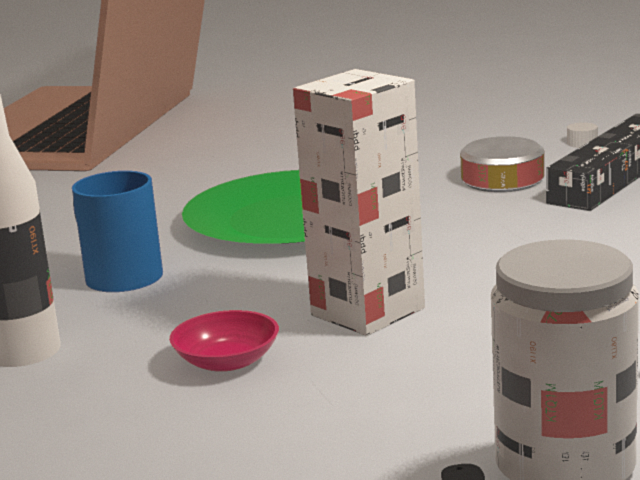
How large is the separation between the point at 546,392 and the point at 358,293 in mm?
279

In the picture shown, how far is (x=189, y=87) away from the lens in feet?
5.85

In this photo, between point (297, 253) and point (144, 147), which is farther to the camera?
point (144, 147)

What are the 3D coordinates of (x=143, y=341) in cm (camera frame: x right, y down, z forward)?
(-14.1, 8.1, 107.5)

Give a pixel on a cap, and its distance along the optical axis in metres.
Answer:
(581, 134), 1.456 metres

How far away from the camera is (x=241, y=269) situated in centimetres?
120.3

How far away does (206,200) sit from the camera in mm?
1344

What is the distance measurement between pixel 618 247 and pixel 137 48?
640mm

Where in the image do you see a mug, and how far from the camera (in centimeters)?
[117,230], 115.4 centimeters

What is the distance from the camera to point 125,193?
1.15 m

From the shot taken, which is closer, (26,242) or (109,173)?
(26,242)

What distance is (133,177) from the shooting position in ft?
3.94

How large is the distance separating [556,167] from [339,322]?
33.0 centimetres

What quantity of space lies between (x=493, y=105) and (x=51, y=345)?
764mm

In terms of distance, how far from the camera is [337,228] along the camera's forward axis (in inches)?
40.93

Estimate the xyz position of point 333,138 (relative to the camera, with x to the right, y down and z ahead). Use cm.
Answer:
(1.0, -7.7, 101.2)

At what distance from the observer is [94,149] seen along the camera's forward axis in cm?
150.4

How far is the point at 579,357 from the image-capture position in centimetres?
77.8

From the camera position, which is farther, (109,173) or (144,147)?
(144,147)
